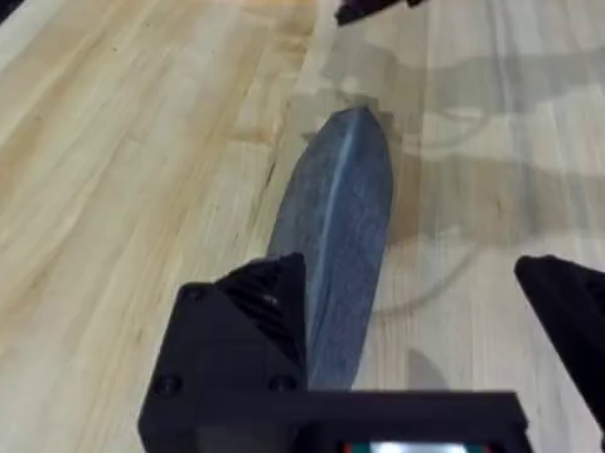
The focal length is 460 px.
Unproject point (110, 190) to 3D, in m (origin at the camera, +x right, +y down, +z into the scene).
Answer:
(-0.159, -0.030, 0.383)

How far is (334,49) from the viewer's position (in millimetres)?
525

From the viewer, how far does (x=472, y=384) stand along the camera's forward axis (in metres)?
0.33

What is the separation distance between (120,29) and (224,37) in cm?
11.2

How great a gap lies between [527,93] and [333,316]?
40.3cm

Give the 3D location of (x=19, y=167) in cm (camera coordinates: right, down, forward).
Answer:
(-23.6, -4.9, 38.6)

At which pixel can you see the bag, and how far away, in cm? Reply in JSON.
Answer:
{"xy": [342, 189], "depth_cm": 29.6}

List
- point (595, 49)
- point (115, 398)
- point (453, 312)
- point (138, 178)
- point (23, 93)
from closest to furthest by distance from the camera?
1. point (115, 398)
2. point (453, 312)
3. point (138, 178)
4. point (23, 93)
5. point (595, 49)

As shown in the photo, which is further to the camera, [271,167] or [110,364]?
[271,167]

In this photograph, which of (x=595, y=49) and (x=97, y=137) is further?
(x=595, y=49)

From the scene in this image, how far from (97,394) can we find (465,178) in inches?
13.95

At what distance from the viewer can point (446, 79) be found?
51.7cm

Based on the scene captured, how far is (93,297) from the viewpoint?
33.2 cm

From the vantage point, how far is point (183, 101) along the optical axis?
0.45 meters

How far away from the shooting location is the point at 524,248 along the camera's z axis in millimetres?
396

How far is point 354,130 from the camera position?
33.1 cm

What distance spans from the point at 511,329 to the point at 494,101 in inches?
10.64

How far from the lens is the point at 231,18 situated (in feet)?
1.76
